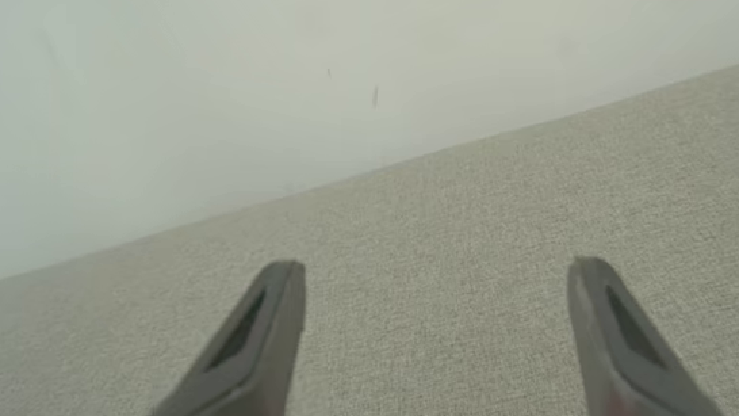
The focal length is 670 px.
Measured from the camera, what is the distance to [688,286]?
0.27m

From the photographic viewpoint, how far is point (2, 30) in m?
0.62

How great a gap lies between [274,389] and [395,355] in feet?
0.72

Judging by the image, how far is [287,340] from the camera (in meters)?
0.10

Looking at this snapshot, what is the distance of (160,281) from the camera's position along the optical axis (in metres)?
0.44

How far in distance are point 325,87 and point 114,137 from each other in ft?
0.70

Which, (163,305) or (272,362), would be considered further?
(163,305)

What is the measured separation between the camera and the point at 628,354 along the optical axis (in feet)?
0.28

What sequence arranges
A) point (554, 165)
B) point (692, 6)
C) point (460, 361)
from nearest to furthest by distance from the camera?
point (460, 361), point (554, 165), point (692, 6)

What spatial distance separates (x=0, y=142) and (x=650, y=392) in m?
0.72

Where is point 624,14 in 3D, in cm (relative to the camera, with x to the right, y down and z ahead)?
(22.3, -17.0, 55.9)

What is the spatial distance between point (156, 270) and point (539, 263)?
0.26m

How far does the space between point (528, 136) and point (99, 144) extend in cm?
42.9

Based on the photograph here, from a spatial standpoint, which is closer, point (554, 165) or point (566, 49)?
point (554, 165)

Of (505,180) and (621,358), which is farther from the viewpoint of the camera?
(505,180)

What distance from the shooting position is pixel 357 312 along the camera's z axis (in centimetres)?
33.8

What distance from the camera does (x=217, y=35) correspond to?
0.60 meters

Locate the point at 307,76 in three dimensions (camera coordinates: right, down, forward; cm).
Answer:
(-5.6, -12.0, 61.8)

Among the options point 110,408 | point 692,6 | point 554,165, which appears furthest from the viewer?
point 692,6

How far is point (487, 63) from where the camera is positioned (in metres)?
0.60

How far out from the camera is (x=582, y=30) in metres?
0.57

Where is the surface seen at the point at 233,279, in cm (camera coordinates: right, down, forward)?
(-8.1, 4.3, 41.2)

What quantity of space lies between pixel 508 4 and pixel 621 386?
0.53 m
